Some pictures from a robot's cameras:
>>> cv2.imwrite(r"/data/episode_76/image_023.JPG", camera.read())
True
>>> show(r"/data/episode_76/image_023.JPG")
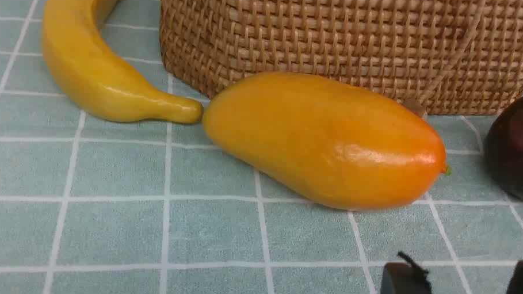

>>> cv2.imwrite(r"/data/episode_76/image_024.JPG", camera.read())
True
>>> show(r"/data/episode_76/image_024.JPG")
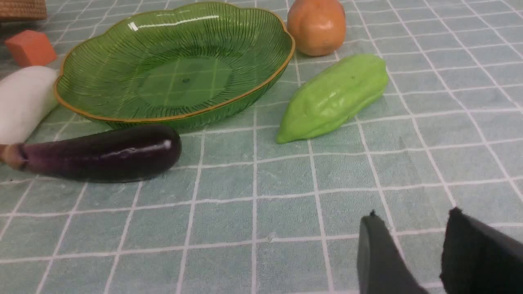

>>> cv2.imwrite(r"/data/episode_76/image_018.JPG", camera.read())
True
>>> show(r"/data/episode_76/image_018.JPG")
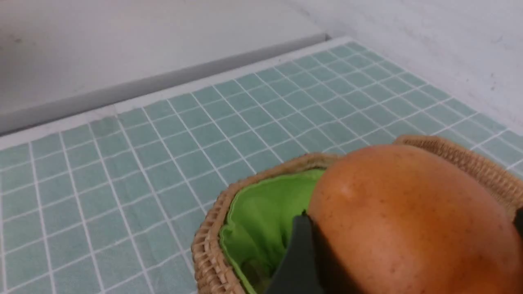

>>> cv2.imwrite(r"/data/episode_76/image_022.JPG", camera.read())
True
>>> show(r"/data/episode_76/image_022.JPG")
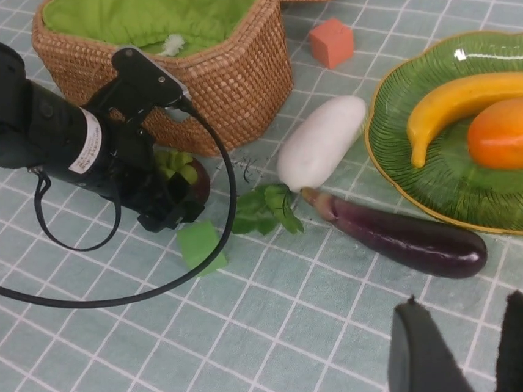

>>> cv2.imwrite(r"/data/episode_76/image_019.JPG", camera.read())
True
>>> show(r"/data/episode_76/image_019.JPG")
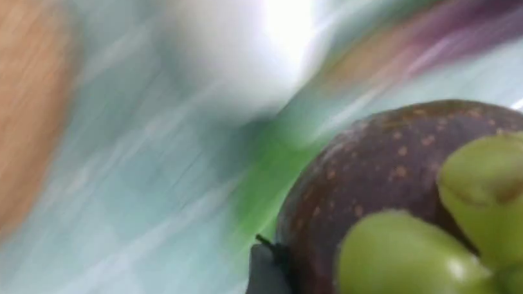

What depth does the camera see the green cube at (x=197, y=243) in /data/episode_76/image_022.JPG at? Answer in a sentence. The green cube at (x=197, y=243) in /data/episode_76/image_022.JPG is at a depth of 50.5 cm.
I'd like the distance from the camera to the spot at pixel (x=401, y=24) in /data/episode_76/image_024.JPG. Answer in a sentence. The camera is separated from the spot at pixel (x=401, y=24) in /data/episode_76/image_024.JPG by 47.4 cm.
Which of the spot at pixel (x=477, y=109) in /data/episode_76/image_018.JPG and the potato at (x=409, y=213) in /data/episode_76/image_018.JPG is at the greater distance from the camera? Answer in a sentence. Of the spot at pixel (x=477, y=109) in /data/episode_76/image_018.JPG and the potato at (x=409, y=213) in /data/episode_76/image_018.JPG, the one sitting further away is the spot at pixel (x=477, y=109) in /data/episode_76/image_018.JPG.
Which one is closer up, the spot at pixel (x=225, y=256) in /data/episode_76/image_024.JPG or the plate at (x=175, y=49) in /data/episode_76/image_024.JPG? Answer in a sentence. In the comparison between the spot at pixel (x=225, y=256) in /data/episode_76/image_024.JPG and the plate at (x=175, y=49) in /data/episode_76/image_024.JPG, the closer to the camera is the spot at pixel (x=225, y=256) in /data/episode_76/image_024.JPG.
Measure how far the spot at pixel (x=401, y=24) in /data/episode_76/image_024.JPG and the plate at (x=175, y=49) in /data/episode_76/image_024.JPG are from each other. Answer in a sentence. The real-world distance between the spot at pixel (x=401, y=24) in /data/episode_76/image_024.JPG and the plate at (x=175, y=49) in /data/episode_76/image_024.JPG is approximately 28.9 cm.
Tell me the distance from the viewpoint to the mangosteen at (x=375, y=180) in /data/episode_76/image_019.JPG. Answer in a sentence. The mangosteen at (x=375, y=180) in /data/episode_76/image_019.JPG lies at roughly 9.7 cm from the camera.
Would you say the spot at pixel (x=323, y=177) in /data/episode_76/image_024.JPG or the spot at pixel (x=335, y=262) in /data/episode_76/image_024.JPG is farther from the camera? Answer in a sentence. For the spot at pixel (x=323, y=177) in /data/episode_76/image_024.JPG versus the spot at pixel (x=335, y=262) in /data/episode_76/image_024.JPG, the deeper object is the spot at pixel (x=323, y=177) in /data/episode_76/image_024.JPG.
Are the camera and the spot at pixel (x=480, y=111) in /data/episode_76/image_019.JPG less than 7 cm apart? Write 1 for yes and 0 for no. 0
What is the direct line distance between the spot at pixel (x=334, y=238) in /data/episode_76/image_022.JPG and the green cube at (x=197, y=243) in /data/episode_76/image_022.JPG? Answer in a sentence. A straight line from the spot at pixel (x=334, y=238) in /data/episode_76/image_022.JPG to the green cube at (x=197, y=243) in /data/episode_76/image_022.JPG would be 12.8 cm long.
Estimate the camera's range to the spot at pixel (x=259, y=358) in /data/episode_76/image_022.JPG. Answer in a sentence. The camera is separated from the spot at pixel (x=259, y=358) in /data/episode_76/image_022.JPG by 46.2 cm.
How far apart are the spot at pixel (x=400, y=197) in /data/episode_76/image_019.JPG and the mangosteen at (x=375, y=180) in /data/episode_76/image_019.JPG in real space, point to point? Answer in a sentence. The estimated distance from the mangosteen at (x=375, y=180) in /data/episode_76/image_019.JPG to the spot at pixel (x=400, y=197) in /data/episode_76/image_019.JPG is 0.5 cm.
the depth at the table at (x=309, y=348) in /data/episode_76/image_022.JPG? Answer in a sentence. The photo places the table at (x=309, y=348) in /data/episode_76/image_022.JPG at a depth of 45.9 cm.
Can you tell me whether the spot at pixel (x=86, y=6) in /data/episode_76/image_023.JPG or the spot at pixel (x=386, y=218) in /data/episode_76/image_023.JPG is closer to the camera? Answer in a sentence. Comparing how far the spot at pixel (x=86, y=6) in /data/episode_76/image_023.JPG and the spot at pixel (x=386, y=218) in /data/episode_76/image_023.JPG are from the camera, the nearer is the spot at pixel (x=386, y=218) in /data/episode_76/image_023.JPG.
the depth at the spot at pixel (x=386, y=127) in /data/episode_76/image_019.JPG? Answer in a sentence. The depth at the spot at pixel (x=386, y=127) in /data/episode_76/image_019.JPG is 10.5 cm.
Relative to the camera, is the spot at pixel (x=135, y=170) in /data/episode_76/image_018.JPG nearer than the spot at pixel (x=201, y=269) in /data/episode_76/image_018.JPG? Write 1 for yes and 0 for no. 0
